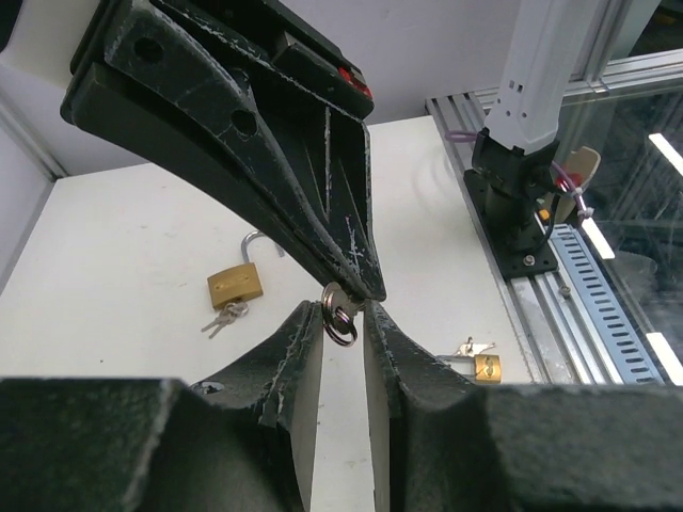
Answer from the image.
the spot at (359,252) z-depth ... 162 millimeters
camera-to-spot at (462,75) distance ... 744 millimeters
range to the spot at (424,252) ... 562 millimeters
